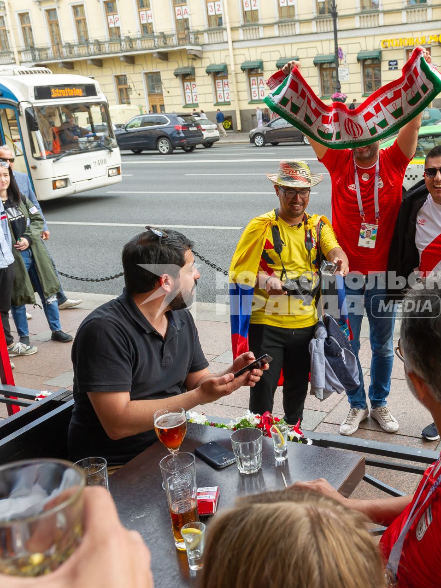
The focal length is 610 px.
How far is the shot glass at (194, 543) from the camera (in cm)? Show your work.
Edges: (194, 521), (191, 570)
Real size ≈ 15.1 cm
Size in the image = √((194 - 191)² + (570 - 521)²) = 49 px
Depth = focal length · real size / size in the image = 610 · 15.1 / 49 = 188.0 cm
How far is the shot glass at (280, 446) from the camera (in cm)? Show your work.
Edges: (273, 425), (279, 464)
Real size ≈ 15.6 cm
Size in the image = √((279 - 273)² + (464 - 425)²) = 39 px
Depth = focal length · real size / size in the image = 610 · 15.6 / 39 = 244.0 cm
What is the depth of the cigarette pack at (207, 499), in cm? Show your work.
Edges: (208, 486), (208, 515)
Real size ≈ 10.0 cm
Size in the image = 515 - 486 = 29 px
Depth = focal length · real size / size in the image = 610 · 10.0 / 29 = 210.3 cm
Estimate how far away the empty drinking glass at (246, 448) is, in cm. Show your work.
Edges: (246, 427), (246, 474)
Real size ≈ 17.3 cm
Size in the image = 474 - 427 = 47 px
Depth = focal length · real size / size in the image = 610 · 17.3 / 47 = 224.5 cm
